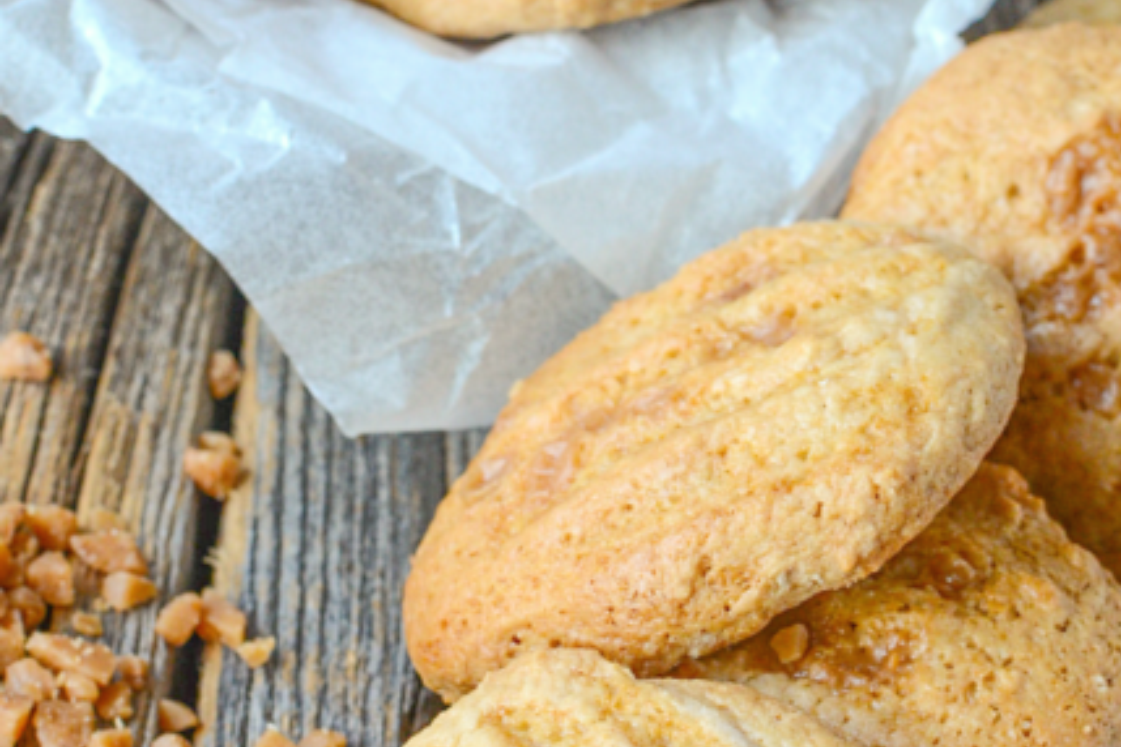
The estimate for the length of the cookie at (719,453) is sixty-seven millimetres.
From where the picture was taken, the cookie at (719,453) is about two hundred fourteen millimetres away.
